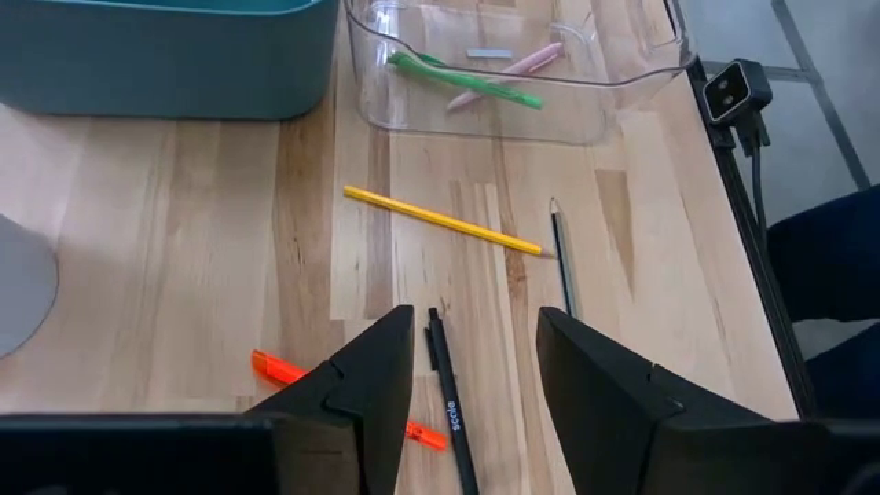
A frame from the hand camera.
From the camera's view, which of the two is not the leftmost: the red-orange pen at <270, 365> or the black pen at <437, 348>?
the black pen
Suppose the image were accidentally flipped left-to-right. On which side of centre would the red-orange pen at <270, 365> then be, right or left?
right
